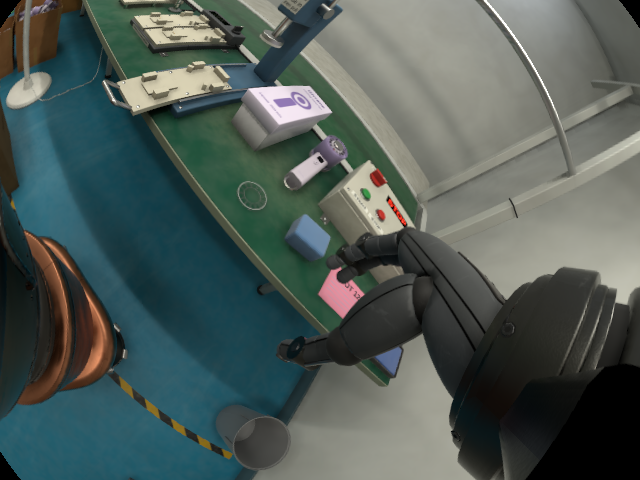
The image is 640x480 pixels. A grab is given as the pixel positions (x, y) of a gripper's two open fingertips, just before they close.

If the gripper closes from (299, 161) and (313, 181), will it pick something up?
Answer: Yes

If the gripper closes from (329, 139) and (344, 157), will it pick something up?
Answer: No

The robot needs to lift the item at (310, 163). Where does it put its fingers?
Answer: [[299, 158], [316, 180]]

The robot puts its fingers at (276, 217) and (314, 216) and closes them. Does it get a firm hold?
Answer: No

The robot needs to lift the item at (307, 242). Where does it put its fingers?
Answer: [[283, 223], [321, 260]]

